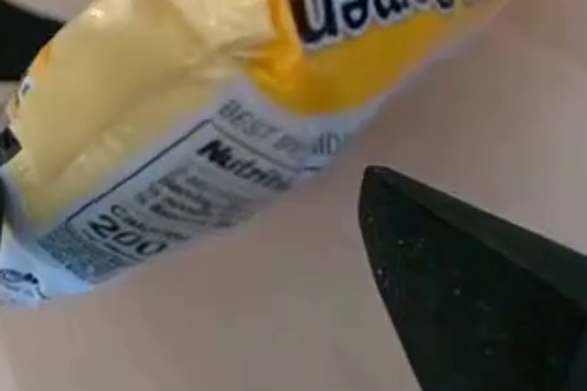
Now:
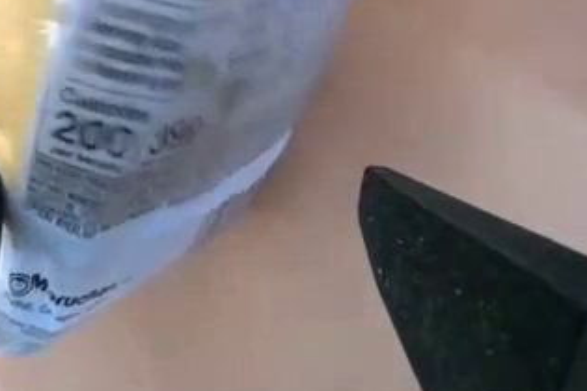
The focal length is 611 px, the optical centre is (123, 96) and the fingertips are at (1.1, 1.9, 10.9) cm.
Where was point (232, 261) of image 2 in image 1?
[250, 237]
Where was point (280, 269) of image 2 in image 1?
[299, 248]
